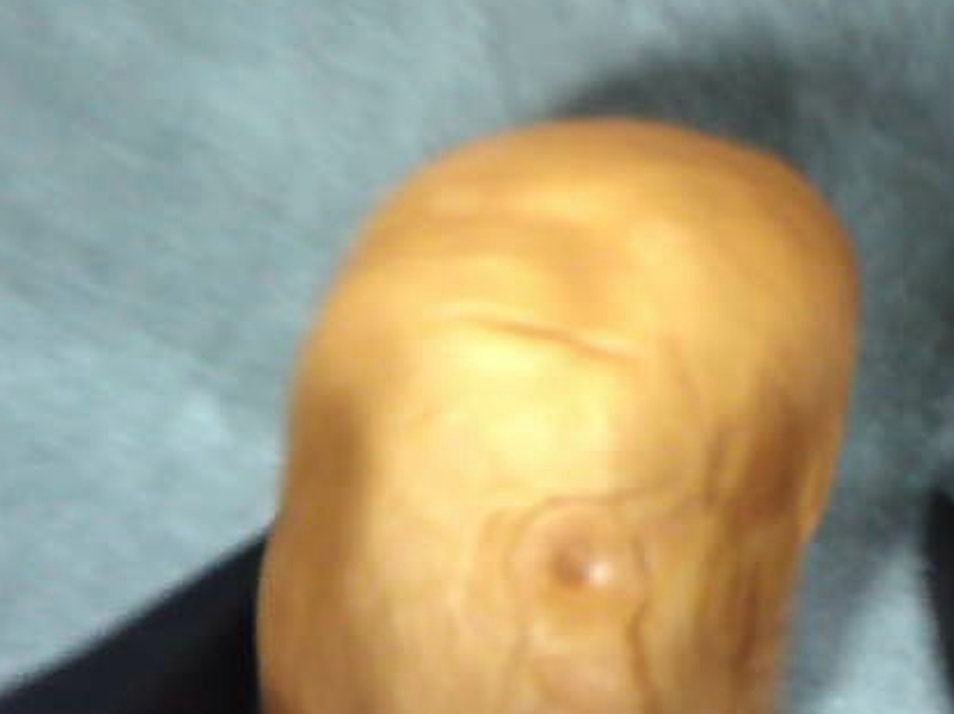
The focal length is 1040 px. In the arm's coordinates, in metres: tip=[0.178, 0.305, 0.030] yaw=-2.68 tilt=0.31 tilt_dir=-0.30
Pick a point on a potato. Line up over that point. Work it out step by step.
Potato: pixel (564, 495)
Going straight down, the gripper lands at: (634, 531)
Offset right in the picture ≈ 0.005 m, after correcting for the viewing angle (in raw pixels, the point is left of the landing spot)
Offset up in the picture ≈ 0.021 m
Picture right, in the arm's axes = (cos(yaw), sin(yaw)) = (cos(-2.68), sin(-2.68)) = (-0.895, -0.445)
Picture up, in the arm's axes = (-sin(yaw), cos(yaw)) = (0.445, -0.895)
Move = offset right * picture right + offset up * picture up = 0.005 * (-0.895, -0.445) + 0.021 * (0.445, -0.895) = (0.005, -0.021) m
Goal = tip + move = (0.178, 0.305) + (0.005, -0.021) = (0.183, 0.284) m
Length of the move = sqrt(0.005^2 + (-0.021)^2) = 0.022 m
Lined up already (within 0.02 m)? 0.022 >= 0.02, so no
